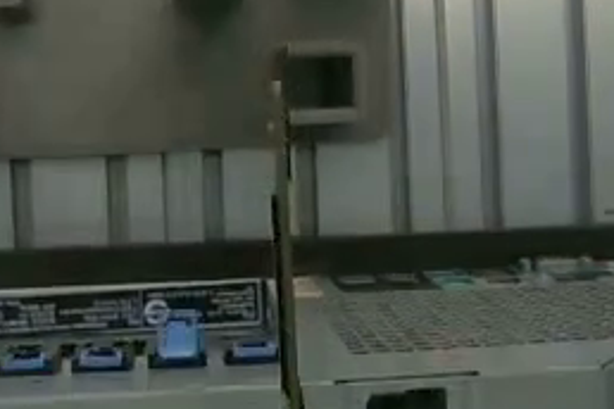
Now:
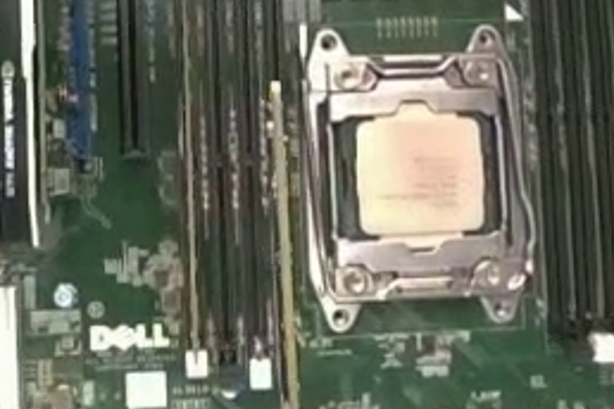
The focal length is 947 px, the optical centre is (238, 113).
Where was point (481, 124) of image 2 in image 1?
out of view
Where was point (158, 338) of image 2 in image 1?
out of view
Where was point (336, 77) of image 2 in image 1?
out of view
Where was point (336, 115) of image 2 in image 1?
out of view
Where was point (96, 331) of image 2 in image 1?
out of view
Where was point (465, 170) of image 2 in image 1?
out of view
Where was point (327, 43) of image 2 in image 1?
out of view
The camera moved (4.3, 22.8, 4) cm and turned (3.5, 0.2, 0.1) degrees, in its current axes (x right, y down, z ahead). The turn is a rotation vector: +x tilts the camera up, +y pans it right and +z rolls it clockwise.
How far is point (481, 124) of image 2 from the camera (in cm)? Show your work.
In image 1: out of view, so can't triangulate
Estimated depth ~ 32.6 cm
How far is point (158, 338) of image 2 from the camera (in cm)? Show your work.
In image 1: out of view, so can't triangulate
Estimated depth ~ 31.8 cm
